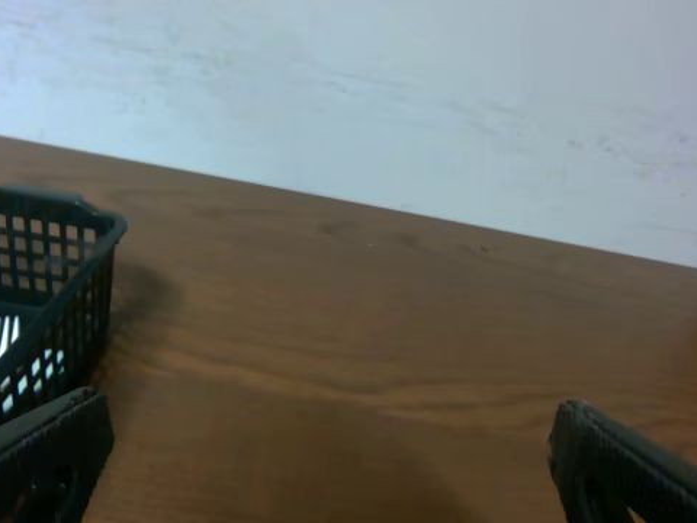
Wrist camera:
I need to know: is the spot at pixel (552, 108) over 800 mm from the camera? No.
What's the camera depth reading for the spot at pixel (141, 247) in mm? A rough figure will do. About 441 mm.
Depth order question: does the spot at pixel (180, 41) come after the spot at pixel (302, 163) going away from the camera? No.
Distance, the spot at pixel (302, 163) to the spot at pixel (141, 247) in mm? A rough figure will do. About 226 mm.
